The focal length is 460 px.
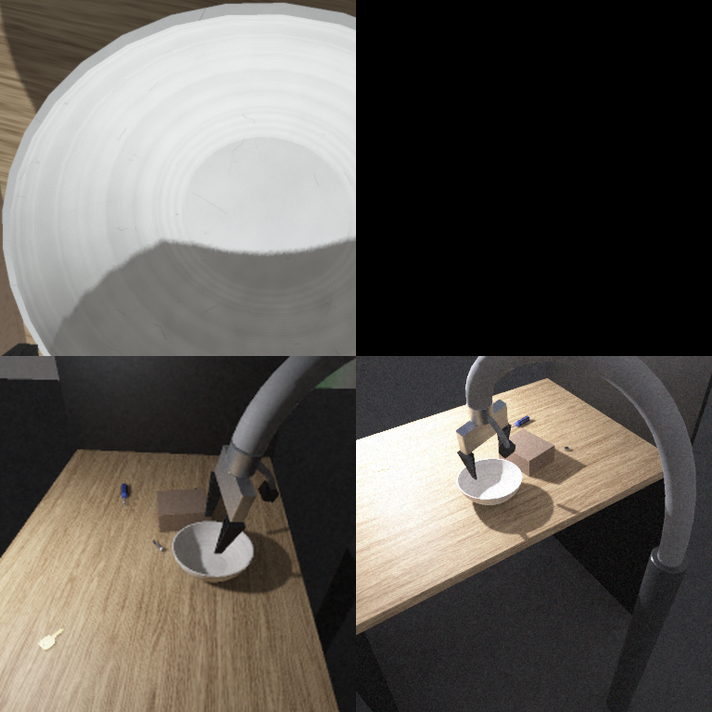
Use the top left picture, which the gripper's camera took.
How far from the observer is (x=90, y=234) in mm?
203

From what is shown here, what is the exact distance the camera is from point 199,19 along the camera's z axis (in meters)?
0.13

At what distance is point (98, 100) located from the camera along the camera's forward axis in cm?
16.4

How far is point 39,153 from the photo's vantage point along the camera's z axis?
0.538 ft

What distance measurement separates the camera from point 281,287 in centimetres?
21.6

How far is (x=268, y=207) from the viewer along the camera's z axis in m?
0.20

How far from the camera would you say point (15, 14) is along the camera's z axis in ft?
0.67

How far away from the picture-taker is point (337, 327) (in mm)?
205

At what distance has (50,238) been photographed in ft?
0.62
